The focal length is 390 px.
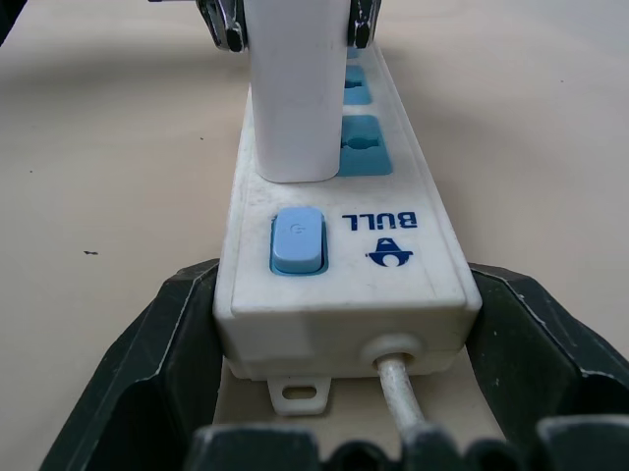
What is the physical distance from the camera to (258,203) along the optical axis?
95 millimetres

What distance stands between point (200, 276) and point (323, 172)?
4.0 cm

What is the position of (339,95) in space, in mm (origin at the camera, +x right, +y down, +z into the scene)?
(7, -32, 88)

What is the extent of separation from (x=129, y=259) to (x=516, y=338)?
0.105 metres

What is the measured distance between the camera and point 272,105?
8.7 cm

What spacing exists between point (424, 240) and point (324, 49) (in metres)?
0.045

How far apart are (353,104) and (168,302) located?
0.087 metres

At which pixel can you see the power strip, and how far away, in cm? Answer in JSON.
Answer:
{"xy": [340, 250], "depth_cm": 8.3}

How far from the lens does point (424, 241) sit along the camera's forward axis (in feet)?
0.279

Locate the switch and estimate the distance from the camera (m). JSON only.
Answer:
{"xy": [296, 240], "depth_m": 0.080}

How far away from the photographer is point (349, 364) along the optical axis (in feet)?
0.281

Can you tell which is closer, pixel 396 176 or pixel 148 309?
pixel 148 309

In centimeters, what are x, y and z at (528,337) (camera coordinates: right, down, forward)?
(3.7, 1.7, 6.6)

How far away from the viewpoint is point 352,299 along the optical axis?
75 millimetres

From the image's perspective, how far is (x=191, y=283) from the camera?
0.075 meters

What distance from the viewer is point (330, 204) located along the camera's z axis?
0.093 m

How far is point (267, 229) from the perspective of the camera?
89 mm

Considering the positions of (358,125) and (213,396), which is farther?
(358,125)

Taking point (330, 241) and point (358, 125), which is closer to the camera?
point (330, 241)
